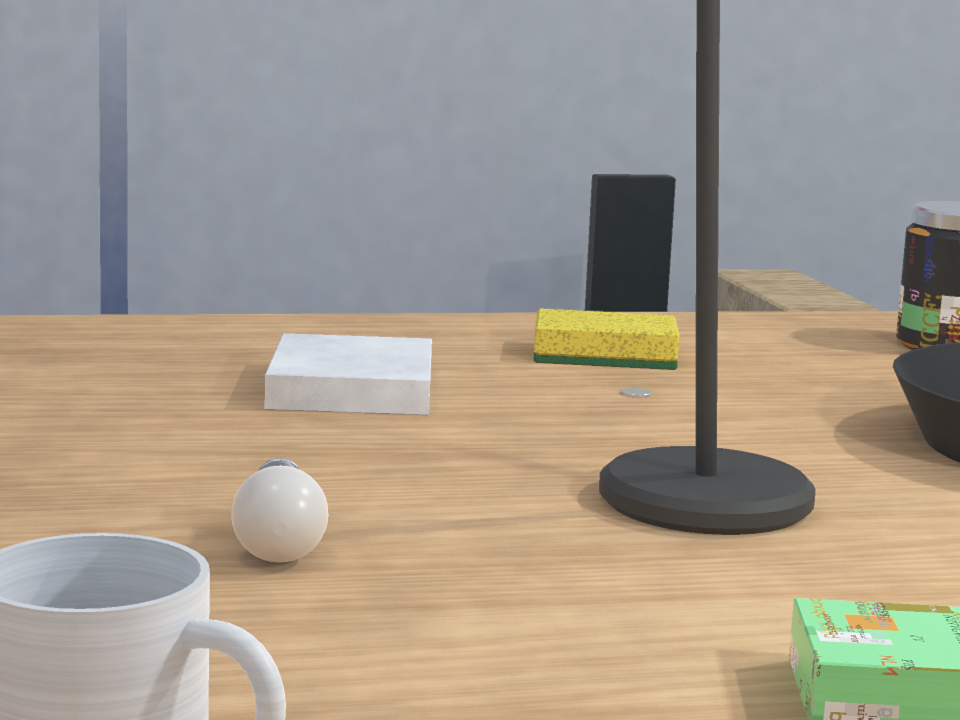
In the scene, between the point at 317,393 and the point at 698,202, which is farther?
the point at 317,393

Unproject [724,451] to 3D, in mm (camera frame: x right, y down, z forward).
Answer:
(142, 53, 1044)

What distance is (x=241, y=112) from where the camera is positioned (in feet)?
14.741

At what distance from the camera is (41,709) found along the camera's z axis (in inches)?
23.26

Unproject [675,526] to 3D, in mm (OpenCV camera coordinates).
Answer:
(103, 88, 951)

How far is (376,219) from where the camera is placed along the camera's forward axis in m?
4.509

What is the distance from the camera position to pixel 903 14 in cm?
424.4

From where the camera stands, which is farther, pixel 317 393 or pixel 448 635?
pixel 317 393

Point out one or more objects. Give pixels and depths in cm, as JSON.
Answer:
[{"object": "bulb", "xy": [279, 512], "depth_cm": 85.4}, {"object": "coin", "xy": [636, 392], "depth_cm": 124.4}]

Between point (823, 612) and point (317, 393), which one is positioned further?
point (317, 393)

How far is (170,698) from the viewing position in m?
0.605

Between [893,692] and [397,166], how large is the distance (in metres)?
3.835

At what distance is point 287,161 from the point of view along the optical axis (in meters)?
4.505

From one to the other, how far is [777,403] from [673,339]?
112 millimetres

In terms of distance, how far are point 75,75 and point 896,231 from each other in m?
2.073

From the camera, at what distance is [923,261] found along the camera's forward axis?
1405 mm

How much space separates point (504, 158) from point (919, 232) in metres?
3.067

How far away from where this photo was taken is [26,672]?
0.590 meters
